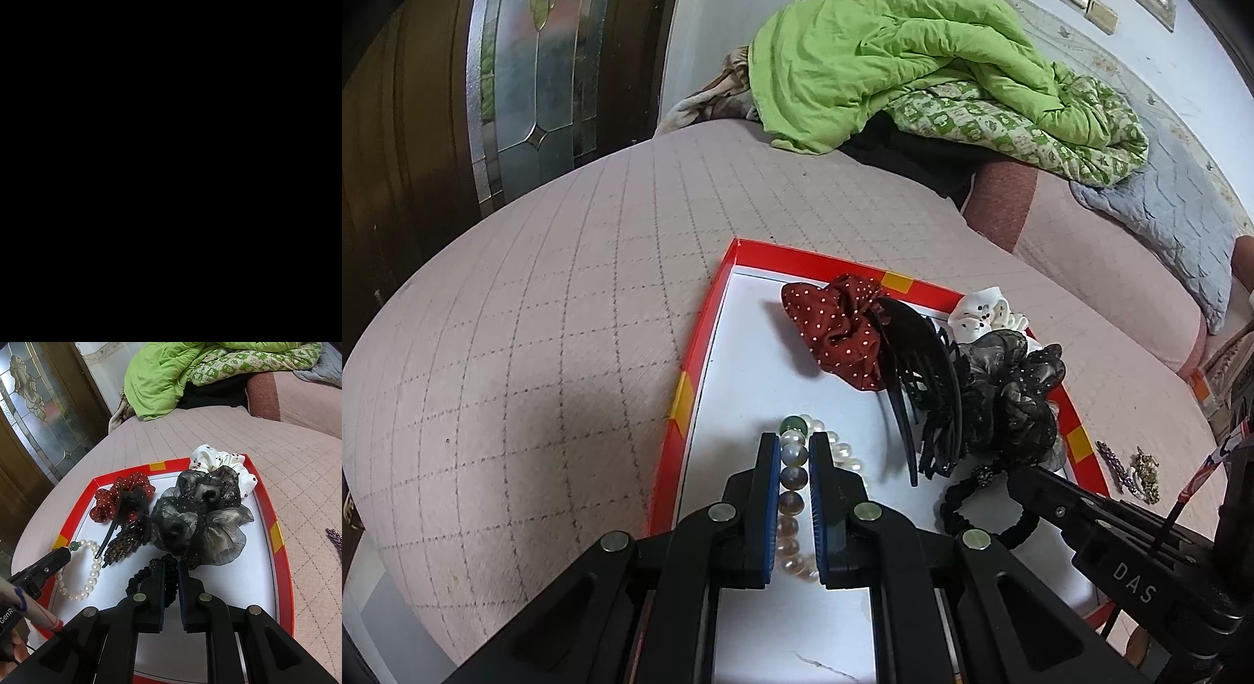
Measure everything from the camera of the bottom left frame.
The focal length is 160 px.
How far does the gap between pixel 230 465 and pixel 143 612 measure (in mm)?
174

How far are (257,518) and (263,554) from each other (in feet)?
0.138

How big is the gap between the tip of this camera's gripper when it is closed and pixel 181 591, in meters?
0.046

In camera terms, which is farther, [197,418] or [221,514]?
[197,418]

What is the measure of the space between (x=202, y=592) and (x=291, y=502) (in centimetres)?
17.2

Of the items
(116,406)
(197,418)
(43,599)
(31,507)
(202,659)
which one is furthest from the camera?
(116,406)

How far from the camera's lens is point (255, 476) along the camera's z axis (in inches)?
6.74

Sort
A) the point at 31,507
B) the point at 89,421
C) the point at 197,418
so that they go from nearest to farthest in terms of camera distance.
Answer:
1. the point at 197,418
2. the point at 31,507
3. the point at 89,421

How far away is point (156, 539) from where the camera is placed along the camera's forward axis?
14.6 cm

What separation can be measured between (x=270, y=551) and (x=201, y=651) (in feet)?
0.348

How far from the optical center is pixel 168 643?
10.1 cm

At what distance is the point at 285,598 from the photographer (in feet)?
0.277

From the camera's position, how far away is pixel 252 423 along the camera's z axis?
1.135ft

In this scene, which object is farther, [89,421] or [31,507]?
[89,421]

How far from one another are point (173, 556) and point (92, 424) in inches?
40.46

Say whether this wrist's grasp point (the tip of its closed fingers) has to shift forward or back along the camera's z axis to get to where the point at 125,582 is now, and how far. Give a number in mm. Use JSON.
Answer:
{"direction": "forward", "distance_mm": 20}

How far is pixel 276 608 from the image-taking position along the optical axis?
9.3cm

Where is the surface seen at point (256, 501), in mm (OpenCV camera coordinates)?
(100, -15, 171)

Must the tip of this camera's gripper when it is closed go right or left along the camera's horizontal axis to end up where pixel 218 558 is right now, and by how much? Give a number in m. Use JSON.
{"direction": "right", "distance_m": 0.038}

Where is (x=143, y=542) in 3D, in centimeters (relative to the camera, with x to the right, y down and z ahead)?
(-2.8, 3.0, 16.3)

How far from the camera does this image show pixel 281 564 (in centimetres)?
10.3

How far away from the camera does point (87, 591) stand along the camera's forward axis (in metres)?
0.148

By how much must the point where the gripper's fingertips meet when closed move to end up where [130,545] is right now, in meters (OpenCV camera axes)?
(-0.039, -0.013, 0.027)

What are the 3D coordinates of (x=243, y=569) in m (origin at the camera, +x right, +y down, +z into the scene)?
(0.064, 0.049, 0.127)

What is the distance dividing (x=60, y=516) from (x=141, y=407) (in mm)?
457

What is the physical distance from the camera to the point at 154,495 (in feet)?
0.722

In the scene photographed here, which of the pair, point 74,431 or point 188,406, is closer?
point 188,406
